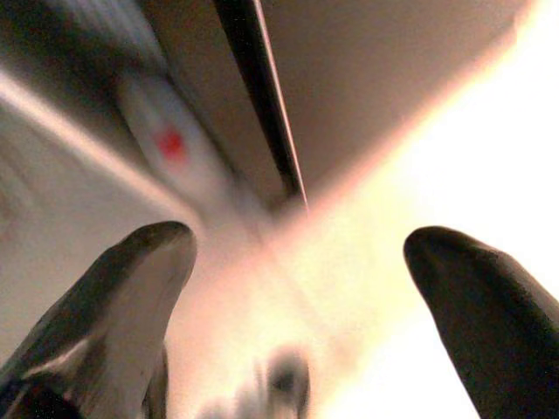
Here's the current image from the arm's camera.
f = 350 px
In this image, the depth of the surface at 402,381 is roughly 587 millimetres.
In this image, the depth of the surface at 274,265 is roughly 711 millimetres.
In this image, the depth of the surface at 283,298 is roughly 682 millimetres.
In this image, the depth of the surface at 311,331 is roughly 649 millimetres.
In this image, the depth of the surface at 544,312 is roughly 62 millimetres.
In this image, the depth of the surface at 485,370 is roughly 73 millimetres.
